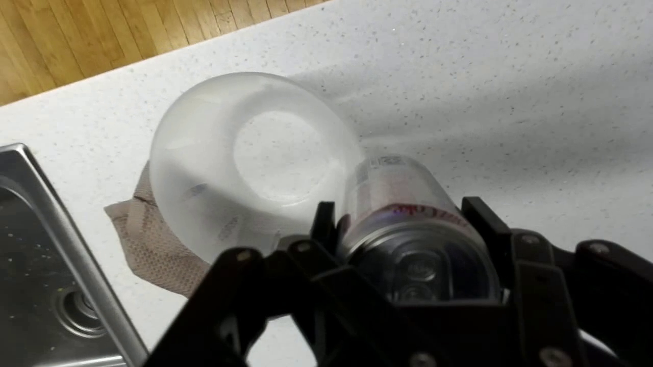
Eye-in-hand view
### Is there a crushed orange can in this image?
nope

### From this vantage point, how far off is point 472,111? Round it.
around 37 centimetres

### Where in the image can you see a can?
403,189

### Of the bowl at pixel 196,102 and point 429,158, which lies nearer to the camera?
the bowl at pixel 196,102

